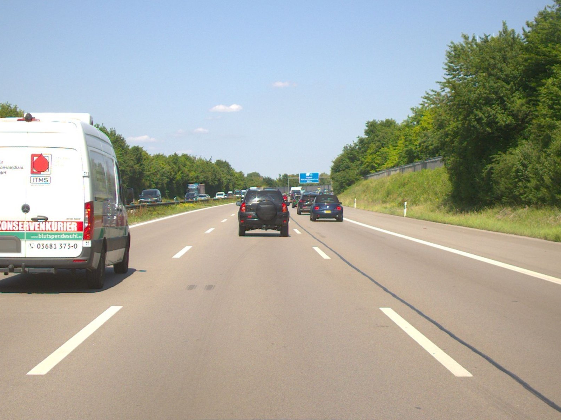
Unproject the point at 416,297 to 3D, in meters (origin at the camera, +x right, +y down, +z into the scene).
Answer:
(1.99, 1.27, 17.64)

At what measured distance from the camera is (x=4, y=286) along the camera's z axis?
1855 cm

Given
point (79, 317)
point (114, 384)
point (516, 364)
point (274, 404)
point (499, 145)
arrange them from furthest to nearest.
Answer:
point (499, 145) > point (79, 317) > point (516, 364) > point (114, 384) > point (274, 404)

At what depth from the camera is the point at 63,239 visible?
52.5 feet

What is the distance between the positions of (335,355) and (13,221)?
21.6 ft

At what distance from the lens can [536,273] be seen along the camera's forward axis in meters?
23.1

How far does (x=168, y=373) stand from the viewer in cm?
1006

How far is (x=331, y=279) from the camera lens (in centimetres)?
2080

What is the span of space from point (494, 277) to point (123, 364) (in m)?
12.4

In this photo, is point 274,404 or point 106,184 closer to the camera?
point 274,404

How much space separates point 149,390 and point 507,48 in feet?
196

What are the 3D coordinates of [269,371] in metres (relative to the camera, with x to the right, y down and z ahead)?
(-0.09, 1.37, 10.19)

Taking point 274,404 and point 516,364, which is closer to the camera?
point 274,404

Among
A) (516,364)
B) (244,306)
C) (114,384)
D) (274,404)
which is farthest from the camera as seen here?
(244,306)

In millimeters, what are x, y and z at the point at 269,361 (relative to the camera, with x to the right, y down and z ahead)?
(-99, 1349, 10728)

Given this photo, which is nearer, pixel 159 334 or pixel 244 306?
pixel 159 334

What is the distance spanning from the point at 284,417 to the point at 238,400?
54cm

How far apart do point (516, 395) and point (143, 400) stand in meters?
2.79

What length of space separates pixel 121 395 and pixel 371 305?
7612mm

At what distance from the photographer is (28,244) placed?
52.5ft

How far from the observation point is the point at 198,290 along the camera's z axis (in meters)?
18.6

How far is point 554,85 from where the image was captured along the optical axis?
186 feet

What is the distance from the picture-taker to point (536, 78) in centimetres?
6460
